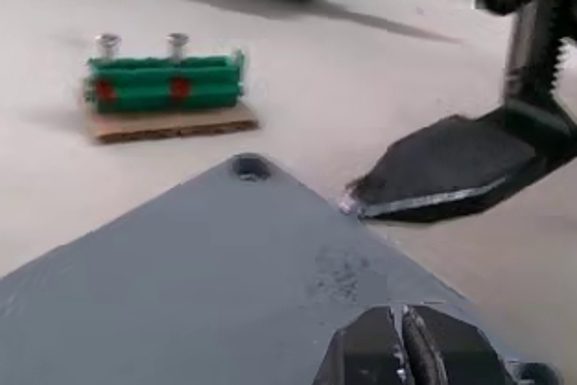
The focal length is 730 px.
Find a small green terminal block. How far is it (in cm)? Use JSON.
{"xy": [177, 81], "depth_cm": 21.5}
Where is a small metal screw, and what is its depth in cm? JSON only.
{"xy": [109, 43], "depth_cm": 20.5}
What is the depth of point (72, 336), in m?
0.11
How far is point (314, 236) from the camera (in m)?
0.13
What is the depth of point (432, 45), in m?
0.29
